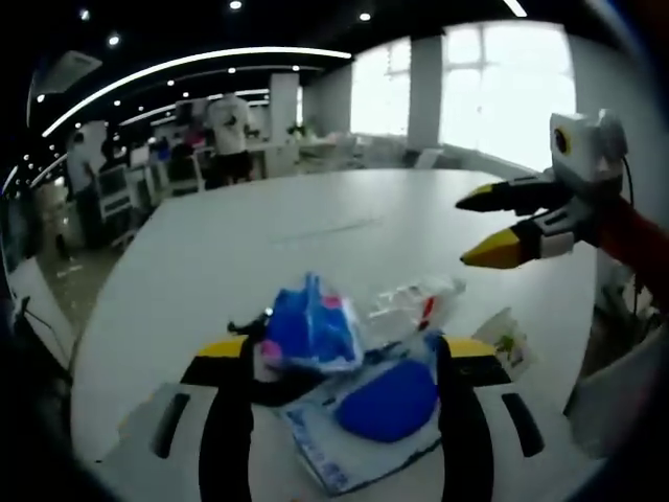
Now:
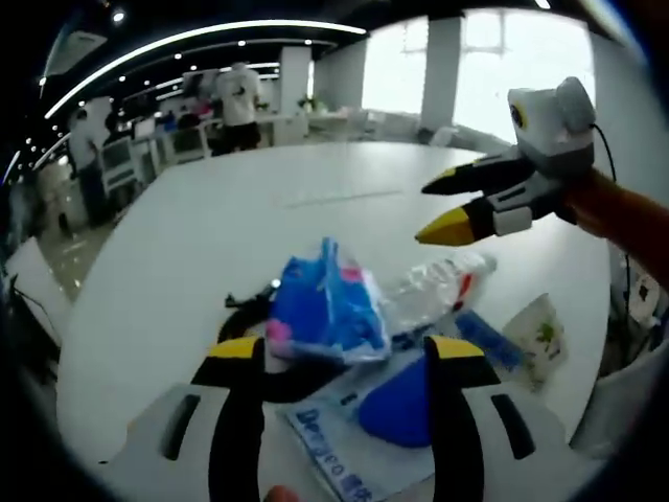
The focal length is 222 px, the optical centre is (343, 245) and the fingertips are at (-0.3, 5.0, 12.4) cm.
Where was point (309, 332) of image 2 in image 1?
[295, 349]
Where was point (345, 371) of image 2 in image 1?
[324, 380]
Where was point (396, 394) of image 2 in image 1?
[368, 398]
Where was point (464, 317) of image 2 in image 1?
[431, 334]
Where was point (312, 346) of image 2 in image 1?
[297, 359]
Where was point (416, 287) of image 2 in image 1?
[384, 311]
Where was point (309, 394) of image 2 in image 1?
[296, 398]
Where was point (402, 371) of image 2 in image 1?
[376, 379]
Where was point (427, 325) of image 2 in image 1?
[395, 342]
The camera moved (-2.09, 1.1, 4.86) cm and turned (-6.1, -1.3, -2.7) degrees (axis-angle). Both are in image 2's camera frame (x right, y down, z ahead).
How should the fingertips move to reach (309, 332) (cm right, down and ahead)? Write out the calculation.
In image 1: (295, 349)
Lens distortion: too large to triangulate
Depth: about 16.5 cm
Right of the camera: about -2.7 cm
Down from the camera: about 6.8 cm
From the fingertips = (right, down, depth) - fingertips = (-2.7, 6.8, 16.5) - (-0.3, 5.0, 12.4) = (-2.4, 1.8, 4.1) cm
If I closed now, would that point be between the fingertips? no
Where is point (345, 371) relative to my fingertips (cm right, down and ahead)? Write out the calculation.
In image 1: (324, 380)
Lens distortion: too large to triangulate
Depth: about 16.3 cm
Right of the camera: about 0.2 cm
Down from the camera: about 10.4 cm
From the fingertips = (right, down, depth) - fingertips = (0.2, 10.4, 16.3) - (-0.3, 5.0, 12.4) = (0.5, 5.4, 3.9) cm
If I closed now, would that point be between the fingertips? no
